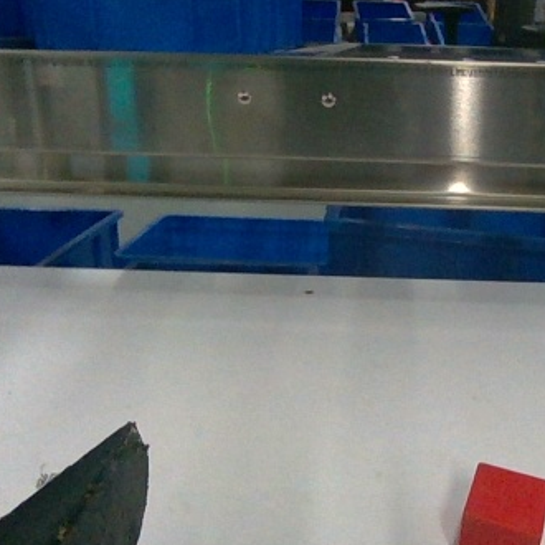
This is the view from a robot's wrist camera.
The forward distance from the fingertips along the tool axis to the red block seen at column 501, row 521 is 0.13 m.
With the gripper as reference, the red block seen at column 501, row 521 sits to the right.
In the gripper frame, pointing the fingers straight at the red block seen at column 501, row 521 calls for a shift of 0.05 m right and 0.16 m down.
